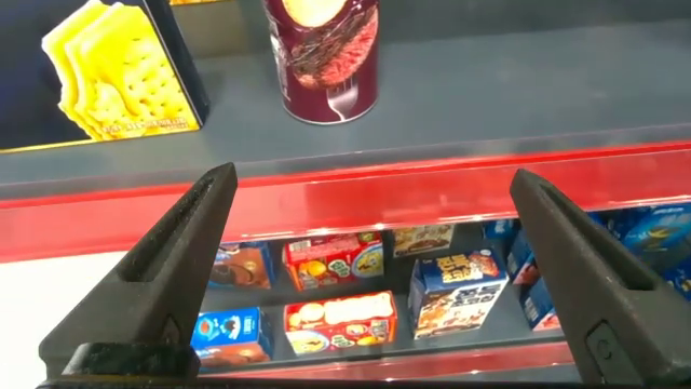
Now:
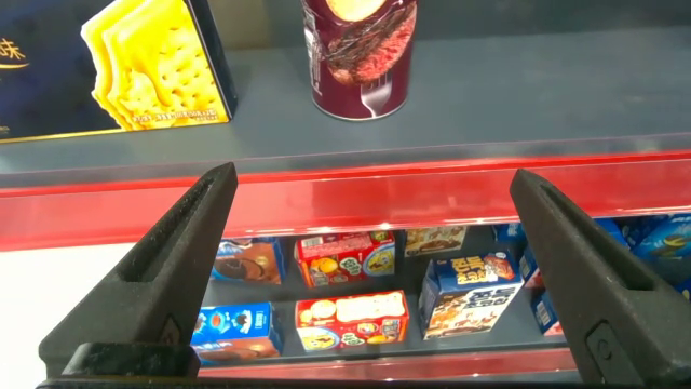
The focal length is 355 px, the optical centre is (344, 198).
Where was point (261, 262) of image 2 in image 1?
[250, 267]
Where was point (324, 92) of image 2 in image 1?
[292, 97]
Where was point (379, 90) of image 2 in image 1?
[345, 93]
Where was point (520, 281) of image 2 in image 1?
[505, 278]
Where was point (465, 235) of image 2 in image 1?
[453, 233]
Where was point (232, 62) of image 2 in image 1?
[202, 69]
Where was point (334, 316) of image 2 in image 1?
[322, 318]
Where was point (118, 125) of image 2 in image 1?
[88, 136]
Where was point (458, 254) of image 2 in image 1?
[445, 253]
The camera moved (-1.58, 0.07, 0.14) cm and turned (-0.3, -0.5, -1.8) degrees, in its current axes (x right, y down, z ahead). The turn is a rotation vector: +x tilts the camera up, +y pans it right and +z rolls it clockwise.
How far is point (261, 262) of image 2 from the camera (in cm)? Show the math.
In image 1: (250, 267)
Lens distortion: small
Corrected for the turn = (250, 267) rotated by (0.3, 0.5, 1.8) degrees = (251, 262)
Parallax in x = 251 - 261 = -10 px
Pixels from centre = 251 - 344 = -93 px
Depth = (focal length · move right - pixels from centre · move ahead) / parallax = (355 · (-1.58) - (-93) · 0.14) / (-10) = (-560.9 - (-13.02)) / (-10) = -547.88 / (-10) = 54.8 cm
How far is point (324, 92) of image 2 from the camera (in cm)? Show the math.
In image 1: (292, 97)
Lens distortion: small
Corrected for the turn = (292, 97) rotated by (0.3, 0.5, 1.8) degrees = (298, 94)
Parallax in x = 298 - 324 = -26 px
Pixels from centre = 298 - 344 = -46 px
Depth = (focal length · move right - pixels from centre · move ahead) / parallax = (355 · (-1.58) - (-46) · 0.14) / (-26) = (-560.9 - (-6.44)) / (-26) = -554.46 / (-26) = 21.3 cm
